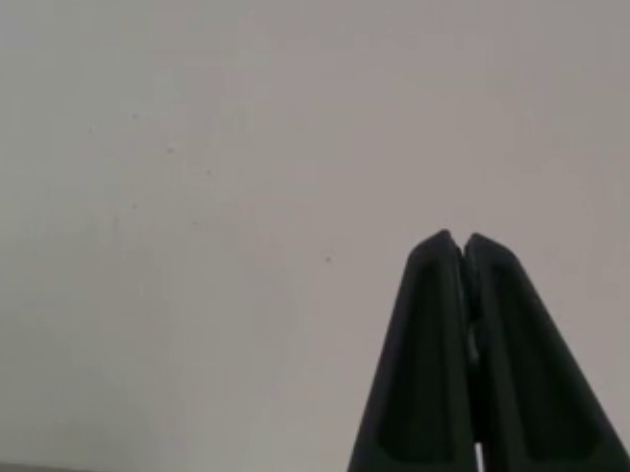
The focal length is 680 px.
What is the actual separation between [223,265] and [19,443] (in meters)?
0.107

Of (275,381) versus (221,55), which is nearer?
(275,381)

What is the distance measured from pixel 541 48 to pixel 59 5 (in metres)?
0.300

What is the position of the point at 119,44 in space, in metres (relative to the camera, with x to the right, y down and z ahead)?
(-0.112, -0.112, 0.427)

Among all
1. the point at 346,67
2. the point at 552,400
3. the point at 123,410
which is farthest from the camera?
the point at 346,67

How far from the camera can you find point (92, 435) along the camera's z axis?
10.84 inches

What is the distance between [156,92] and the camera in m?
0.398

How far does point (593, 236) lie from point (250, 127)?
0.188 m

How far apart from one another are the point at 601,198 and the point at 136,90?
25.9 cm

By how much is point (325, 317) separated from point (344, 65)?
0.174m

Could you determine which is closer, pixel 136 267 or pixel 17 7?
pixel 136 267

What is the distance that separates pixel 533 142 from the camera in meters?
0.359

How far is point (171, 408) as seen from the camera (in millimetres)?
280

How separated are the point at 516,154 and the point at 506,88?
5.5 cm

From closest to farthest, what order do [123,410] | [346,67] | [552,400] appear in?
[552,400], [123,410], [346,67]

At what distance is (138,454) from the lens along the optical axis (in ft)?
0.886

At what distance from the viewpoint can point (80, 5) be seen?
1.497ft

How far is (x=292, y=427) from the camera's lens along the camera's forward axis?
0.271 metres

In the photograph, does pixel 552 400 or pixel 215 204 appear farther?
pixel 215 204

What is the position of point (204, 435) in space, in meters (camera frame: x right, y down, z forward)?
(-0.042, 0.079, 0.272)

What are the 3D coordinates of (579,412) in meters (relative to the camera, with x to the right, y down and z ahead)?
(0.030, 0.020, 0.074)

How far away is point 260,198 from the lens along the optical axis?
346 mm

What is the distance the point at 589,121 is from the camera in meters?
0.368
